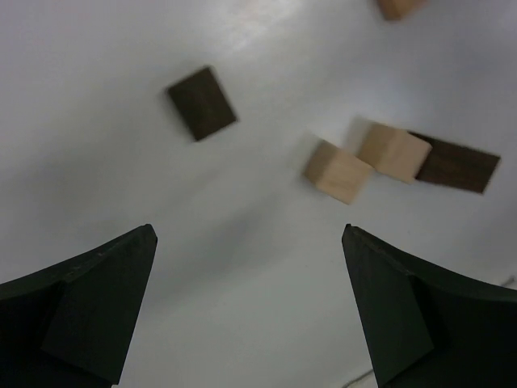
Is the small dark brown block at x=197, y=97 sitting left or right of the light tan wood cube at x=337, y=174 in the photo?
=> left
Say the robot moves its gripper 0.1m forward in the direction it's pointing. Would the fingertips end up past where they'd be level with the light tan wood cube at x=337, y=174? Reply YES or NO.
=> YES
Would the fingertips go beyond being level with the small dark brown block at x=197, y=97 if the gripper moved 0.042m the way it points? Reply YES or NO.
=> NO
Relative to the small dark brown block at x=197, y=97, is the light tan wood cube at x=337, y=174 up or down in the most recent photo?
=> down
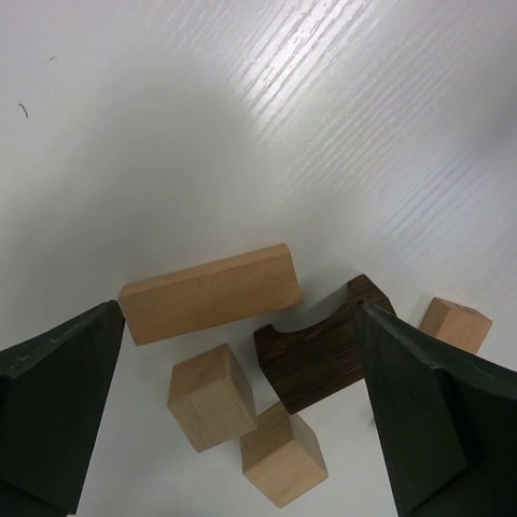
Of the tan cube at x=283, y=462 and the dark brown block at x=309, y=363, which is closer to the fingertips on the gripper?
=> the dark brown block
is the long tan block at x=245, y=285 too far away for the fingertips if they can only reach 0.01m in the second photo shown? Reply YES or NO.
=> YES
